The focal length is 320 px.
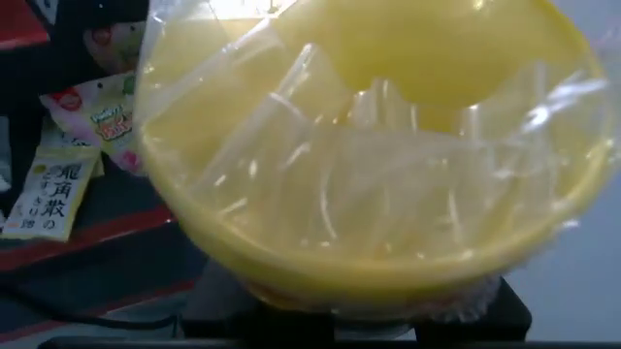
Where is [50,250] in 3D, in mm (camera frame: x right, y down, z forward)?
(-471, 137, 587)

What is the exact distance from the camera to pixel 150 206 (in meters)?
0.610

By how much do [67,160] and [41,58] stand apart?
0.194 metres

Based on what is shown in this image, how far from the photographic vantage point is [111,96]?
497 millimetres

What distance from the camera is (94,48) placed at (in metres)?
0.565

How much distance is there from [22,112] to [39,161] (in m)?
0.114

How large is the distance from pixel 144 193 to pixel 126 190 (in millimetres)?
39

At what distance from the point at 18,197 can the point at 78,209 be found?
0.381 ft

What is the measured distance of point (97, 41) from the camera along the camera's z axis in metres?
0.559

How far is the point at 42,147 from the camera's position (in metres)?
0.661

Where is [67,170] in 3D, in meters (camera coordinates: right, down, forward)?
(-0.474, -0.012, 0.629)

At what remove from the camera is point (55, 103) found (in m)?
0.495

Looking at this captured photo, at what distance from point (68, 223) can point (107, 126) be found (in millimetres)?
211

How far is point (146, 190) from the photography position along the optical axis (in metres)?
0.624

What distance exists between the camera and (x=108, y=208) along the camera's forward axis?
61.2 centimetres

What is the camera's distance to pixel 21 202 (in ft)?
1.980

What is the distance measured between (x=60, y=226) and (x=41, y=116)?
0.270 metres

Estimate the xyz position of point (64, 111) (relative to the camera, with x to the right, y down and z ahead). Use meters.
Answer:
(-0.377, -0.102, 0.494)
